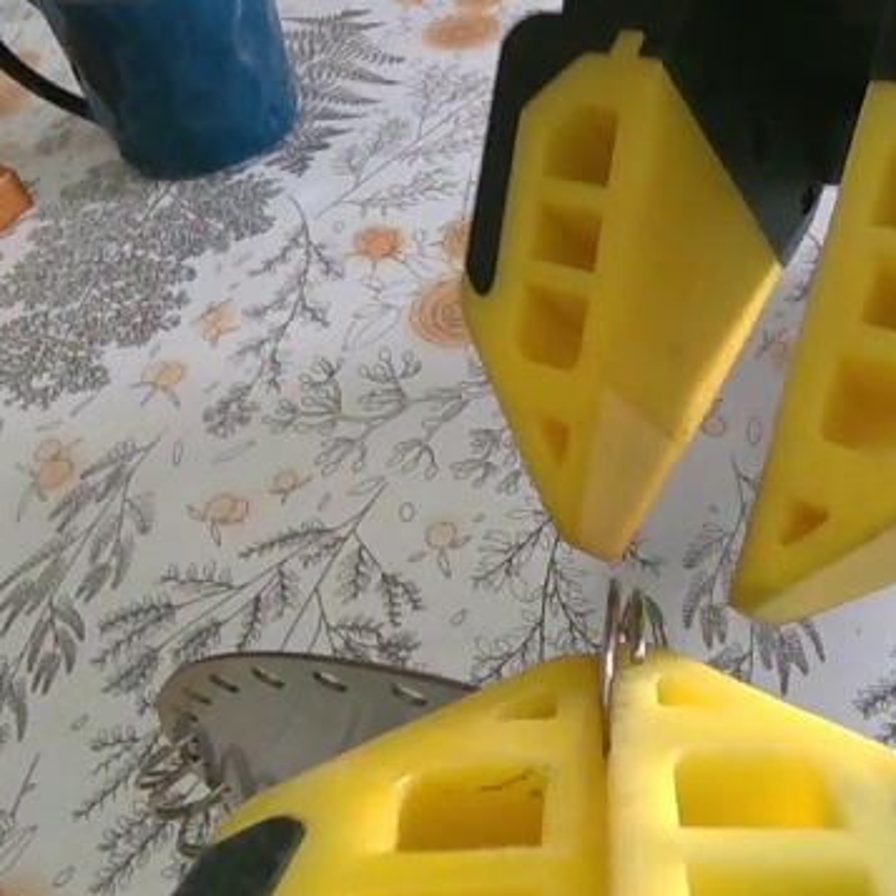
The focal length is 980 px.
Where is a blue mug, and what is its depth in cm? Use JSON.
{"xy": [156, 1], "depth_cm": 36.2}
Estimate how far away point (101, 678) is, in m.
0.26
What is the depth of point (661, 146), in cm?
12.2
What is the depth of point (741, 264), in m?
0.15
